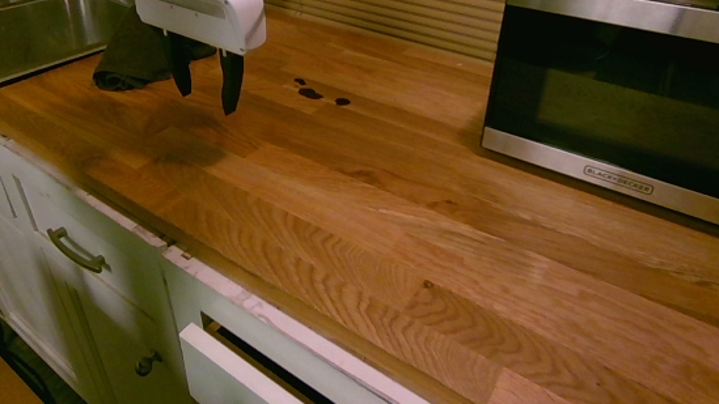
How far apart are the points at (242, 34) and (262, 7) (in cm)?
4.1
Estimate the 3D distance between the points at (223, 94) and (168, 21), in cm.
11.3
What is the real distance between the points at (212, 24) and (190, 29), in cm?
4.4
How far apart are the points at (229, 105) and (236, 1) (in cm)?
15.0
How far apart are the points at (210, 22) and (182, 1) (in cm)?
5.1
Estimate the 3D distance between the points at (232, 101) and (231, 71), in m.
0.046
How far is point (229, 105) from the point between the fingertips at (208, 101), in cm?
5.1
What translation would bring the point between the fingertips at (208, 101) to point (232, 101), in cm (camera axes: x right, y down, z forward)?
3.8, 0.2, -3.6
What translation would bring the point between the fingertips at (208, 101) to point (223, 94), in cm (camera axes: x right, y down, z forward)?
2.8, -0.6, -4.4
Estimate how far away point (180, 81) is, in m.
0.694
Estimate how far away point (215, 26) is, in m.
0.591
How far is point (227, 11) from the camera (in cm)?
56.7
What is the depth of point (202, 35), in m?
0.612
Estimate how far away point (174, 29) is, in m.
0.641
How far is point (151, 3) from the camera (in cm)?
64.9
